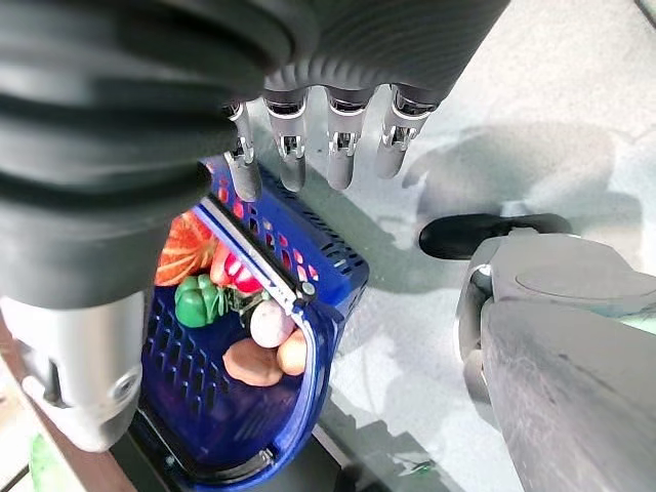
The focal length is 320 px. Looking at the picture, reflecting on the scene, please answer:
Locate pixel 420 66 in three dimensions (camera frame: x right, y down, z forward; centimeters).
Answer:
(3.0, -5.5, 9.2)

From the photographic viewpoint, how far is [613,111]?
43.7 centimetres

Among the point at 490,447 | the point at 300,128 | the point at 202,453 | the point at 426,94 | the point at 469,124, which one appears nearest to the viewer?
the point at 426,94

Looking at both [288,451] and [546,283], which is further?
[288,451]

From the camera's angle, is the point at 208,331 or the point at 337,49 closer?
the point at 337,49

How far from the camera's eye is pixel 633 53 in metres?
0.414

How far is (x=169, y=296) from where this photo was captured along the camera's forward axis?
535 millimetres

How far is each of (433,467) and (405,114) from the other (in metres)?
0.730

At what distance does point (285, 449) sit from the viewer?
310 mm

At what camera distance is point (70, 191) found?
4.1cm

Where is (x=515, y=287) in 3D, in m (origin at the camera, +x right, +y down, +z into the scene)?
(0.121, 0.014, 0.197)

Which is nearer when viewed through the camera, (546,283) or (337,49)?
(337,49)

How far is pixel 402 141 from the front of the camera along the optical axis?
160mm

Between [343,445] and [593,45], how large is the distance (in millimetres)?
818

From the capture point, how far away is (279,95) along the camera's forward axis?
0.120m

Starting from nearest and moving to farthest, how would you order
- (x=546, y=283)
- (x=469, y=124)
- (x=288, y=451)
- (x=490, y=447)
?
(x=546, y=283)
(x=288, y=451)
(x=469, y=124)
(x=490, y=447)

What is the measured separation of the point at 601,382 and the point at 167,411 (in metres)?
0.445

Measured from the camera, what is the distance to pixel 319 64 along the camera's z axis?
0.085 m

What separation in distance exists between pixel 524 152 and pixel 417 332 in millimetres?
342

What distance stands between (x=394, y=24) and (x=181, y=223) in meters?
0.400

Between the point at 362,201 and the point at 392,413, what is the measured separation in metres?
0.433

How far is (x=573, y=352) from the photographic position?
0.122 meters

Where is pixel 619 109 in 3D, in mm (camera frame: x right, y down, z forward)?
(411, -206, 433)
